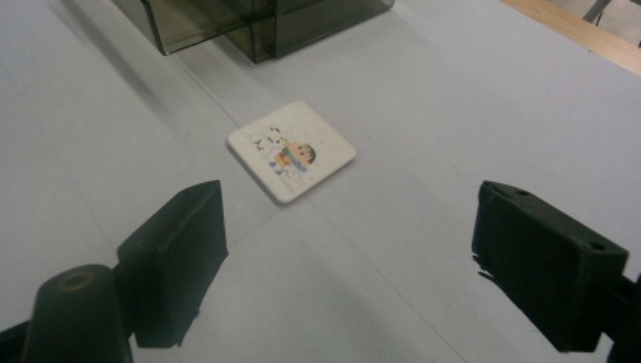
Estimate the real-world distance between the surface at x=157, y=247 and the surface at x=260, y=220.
Roughly 11.0 centimeters

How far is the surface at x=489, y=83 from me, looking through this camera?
Roughly 25.2 centimeters

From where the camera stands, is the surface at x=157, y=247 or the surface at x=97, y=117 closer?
The surface at x=157, y=247

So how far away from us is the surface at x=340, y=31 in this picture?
Roughly 26.7 centimeters

